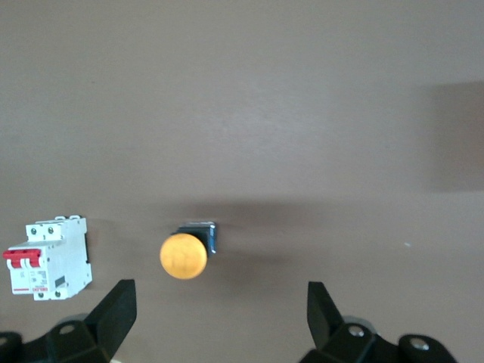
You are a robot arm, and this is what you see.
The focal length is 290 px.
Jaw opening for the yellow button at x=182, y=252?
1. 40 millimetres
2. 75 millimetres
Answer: 1.
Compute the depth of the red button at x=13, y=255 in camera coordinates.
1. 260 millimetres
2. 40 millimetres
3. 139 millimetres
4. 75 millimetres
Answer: 1.
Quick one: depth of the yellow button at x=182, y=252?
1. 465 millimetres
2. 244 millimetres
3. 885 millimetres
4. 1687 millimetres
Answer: 2.
